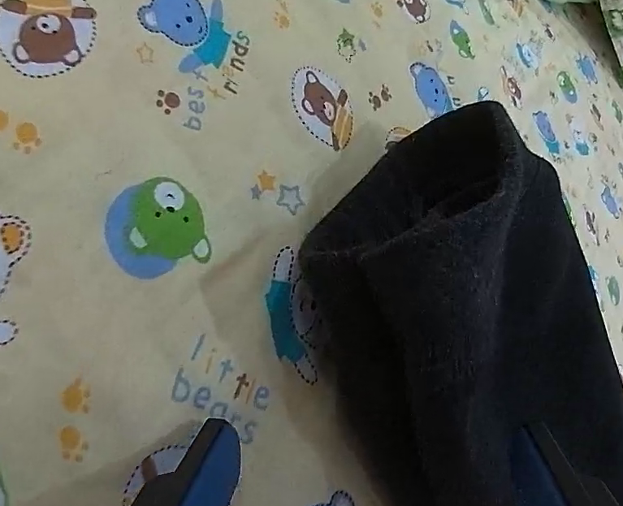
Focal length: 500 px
* **camera-to-spot at pixel (326, 191) distance:** 0.159 m
* **the spot at pixel (15, 434) observed depth:** 0.091 m
* **greater camera distance (the spot at pixel (18, 190), the spot at pixel (490, 498)):** the spot at pixel (490, 498)
* **the spot at pixel (465, 242) depth:** 0.122 m
* **the spot at pixel (309, 115) depth value:** 0.165 m
* **distance the spot at pixel (309, 115) to the spot at pixel (490, 498):** 0.133 m
